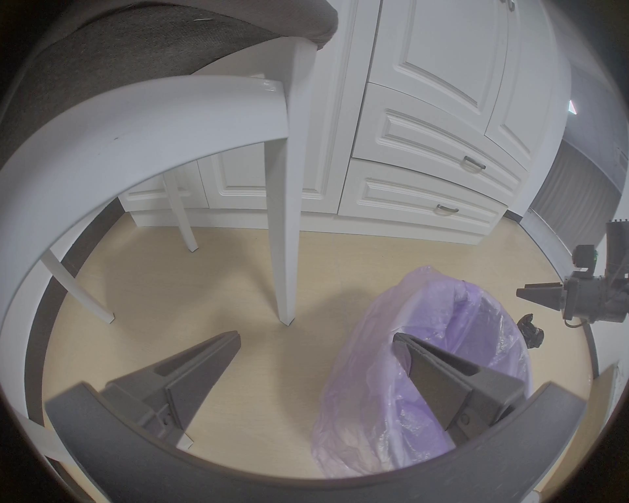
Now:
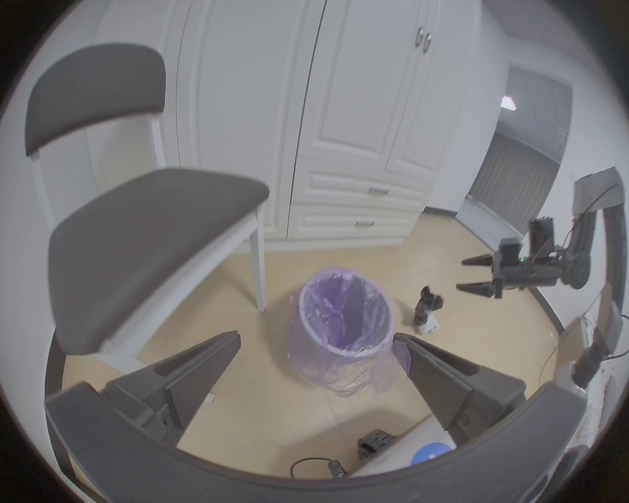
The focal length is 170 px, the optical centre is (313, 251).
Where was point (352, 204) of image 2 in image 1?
[438, 175]
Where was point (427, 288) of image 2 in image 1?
[527, 317]
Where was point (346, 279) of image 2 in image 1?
[464, 304]
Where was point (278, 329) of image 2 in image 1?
[307, 359]
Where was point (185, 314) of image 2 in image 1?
[174, 308]
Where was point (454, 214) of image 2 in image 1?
[519, 220]
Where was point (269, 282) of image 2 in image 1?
[304, 277]
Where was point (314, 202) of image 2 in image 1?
[387, 162]
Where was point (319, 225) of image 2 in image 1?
[387, 200]
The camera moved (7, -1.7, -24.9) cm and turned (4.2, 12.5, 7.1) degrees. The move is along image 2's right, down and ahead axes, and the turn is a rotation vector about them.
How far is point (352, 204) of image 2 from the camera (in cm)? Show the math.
Match in image 1: (438, 175)
Lens distortion: too large to triangulate
Depth ≈ 75.0 cm
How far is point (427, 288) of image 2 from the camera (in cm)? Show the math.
Match in image 1: (527, 317)
Lens distortion: too large to triangulate
Depth ≈ 57.4 cm
